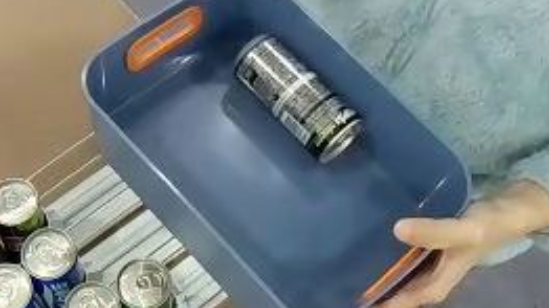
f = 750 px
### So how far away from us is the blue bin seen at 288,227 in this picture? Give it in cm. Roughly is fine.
62cm

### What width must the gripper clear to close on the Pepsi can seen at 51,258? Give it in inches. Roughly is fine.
2in

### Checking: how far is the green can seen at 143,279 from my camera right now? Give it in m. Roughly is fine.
0.67m

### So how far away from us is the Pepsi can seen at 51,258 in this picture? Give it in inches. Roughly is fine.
26in

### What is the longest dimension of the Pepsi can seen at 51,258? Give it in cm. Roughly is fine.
7cm

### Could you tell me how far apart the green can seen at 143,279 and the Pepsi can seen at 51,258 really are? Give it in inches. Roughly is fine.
3in

